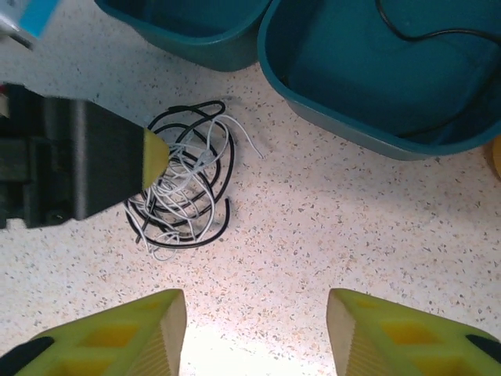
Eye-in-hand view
To be level with the small teal tray at (200, 31), the gripper must still advance 25.7 cm.
To be in line with the small teal tray at (200, 31), the fingertips should slide 5.1 cm to the left.
Per the wrist feed, pointing the jaws at the small teal tray at (200, 31) needs a move up.
